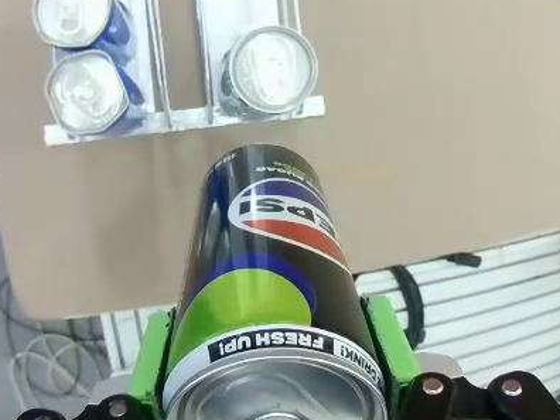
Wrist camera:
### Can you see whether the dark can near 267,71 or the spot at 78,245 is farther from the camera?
the spot at 78,245

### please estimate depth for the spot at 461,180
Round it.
19 inches

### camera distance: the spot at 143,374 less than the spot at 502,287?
yep

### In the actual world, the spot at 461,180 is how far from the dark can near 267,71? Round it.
11 inches

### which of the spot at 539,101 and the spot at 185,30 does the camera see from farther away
the spot at 539,101

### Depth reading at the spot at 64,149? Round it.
17 inches

